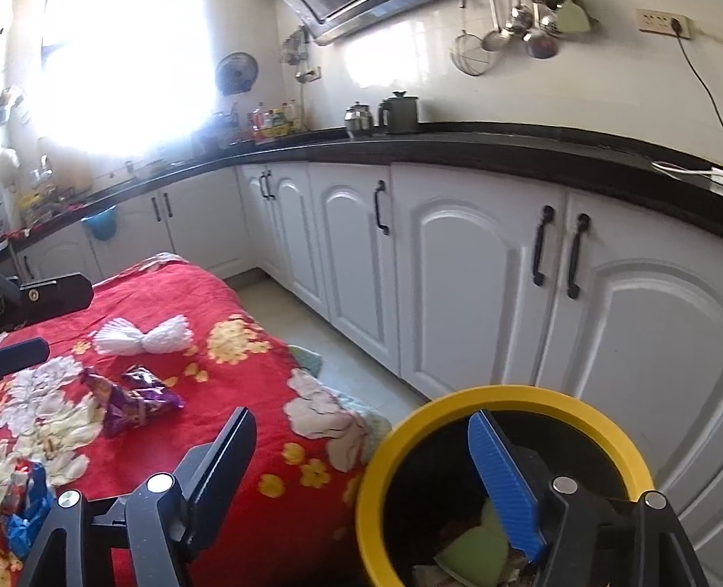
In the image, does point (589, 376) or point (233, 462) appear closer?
point (233, 462)

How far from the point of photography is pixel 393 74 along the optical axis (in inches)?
50.39

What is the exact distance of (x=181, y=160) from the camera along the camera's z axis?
1851mm

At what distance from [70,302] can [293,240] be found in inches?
47.98

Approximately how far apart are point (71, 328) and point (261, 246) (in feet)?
4.149

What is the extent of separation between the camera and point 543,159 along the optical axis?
1.302 feet

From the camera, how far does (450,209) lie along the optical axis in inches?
23.90

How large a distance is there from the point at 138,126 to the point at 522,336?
2.294 meters

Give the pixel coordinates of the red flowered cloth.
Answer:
(230, 407)

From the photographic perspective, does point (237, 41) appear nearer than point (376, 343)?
No

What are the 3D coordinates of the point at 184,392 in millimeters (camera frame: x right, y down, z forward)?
(-178, 95, 303)

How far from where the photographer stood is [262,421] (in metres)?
0.258

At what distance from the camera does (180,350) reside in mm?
355

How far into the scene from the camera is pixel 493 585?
10.64 inches

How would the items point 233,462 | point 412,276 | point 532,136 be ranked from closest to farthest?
point 233,462
point 412,276
point 532,136

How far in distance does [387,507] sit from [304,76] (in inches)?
86.74

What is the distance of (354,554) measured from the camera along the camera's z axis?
26.5 cm

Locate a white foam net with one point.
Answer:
(142,336)

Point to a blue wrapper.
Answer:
(29,505)

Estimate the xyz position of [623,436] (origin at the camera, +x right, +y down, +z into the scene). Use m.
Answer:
(0.258, 0.132, 0.245)
